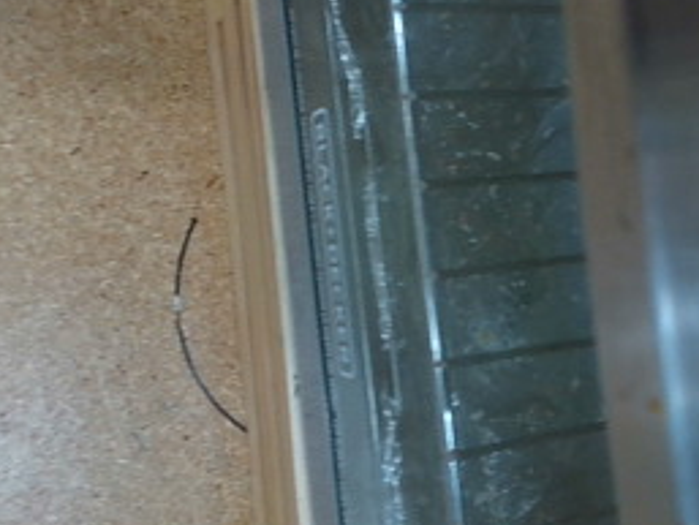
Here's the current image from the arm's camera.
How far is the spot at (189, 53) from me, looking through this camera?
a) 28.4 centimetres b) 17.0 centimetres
a) 28.4 centimetres
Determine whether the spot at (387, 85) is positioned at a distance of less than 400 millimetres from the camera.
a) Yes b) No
a) Yes
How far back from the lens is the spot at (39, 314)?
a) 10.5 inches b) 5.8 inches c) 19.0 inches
a) 10.5 inches
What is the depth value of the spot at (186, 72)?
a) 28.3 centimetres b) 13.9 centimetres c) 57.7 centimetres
a) 28.3 centimetres
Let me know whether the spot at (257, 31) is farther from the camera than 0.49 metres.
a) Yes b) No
b) No
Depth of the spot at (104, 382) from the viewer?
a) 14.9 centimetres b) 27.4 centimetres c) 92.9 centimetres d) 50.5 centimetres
b) 27.4 centimetres
